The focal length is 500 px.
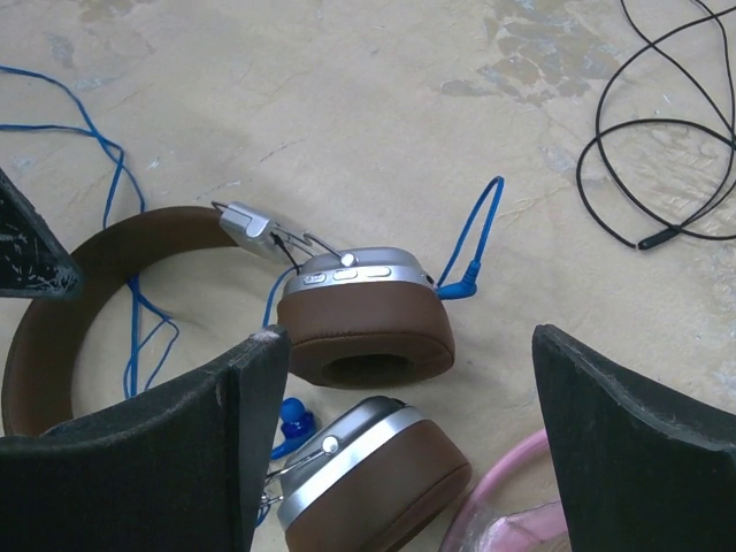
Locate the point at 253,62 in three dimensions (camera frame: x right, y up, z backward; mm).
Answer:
(-75, 141, -339)

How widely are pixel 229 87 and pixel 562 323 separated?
0.254 metres

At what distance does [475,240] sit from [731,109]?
18.0cm

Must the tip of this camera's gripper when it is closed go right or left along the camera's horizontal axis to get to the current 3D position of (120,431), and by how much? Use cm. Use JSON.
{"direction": "left", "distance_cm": 4.9}

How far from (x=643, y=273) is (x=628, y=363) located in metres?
0.051

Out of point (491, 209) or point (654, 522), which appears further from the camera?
point (491, 209)

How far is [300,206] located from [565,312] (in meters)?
0.158

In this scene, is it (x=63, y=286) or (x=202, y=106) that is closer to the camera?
(x=63, y=286)

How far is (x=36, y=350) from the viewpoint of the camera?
253 mm

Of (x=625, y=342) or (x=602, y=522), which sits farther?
(x=625, y=342)

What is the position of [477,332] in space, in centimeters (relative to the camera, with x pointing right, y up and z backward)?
(5.6, -2.9, -25.2)

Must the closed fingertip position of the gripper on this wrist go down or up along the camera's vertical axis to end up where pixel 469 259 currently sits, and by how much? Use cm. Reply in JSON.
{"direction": "up", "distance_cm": 2.7}

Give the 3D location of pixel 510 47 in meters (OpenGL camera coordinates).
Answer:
(0.093, 0.149, -0.319)

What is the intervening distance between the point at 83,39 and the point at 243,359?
353mm

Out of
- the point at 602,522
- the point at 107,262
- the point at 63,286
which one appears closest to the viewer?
the point at 602,522

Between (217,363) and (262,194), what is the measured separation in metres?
0.198

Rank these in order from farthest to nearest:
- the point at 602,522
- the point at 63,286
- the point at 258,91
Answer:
the point at 258,91
the point at 63,286
the point at 602,522

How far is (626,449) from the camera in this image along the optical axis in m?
0.081

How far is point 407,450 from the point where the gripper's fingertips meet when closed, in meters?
0.049

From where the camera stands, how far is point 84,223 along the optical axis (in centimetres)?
30.7

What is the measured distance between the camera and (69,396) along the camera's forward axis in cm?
26.6

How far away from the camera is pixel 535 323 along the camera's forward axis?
9.81 inches

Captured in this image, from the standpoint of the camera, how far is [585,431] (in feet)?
0.331

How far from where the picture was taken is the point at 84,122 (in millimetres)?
337

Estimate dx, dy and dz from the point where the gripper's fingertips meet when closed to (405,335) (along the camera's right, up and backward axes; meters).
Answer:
(0.001, -0.004, -0.035)

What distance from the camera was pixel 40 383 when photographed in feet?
0.828

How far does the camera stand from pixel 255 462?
122 mm
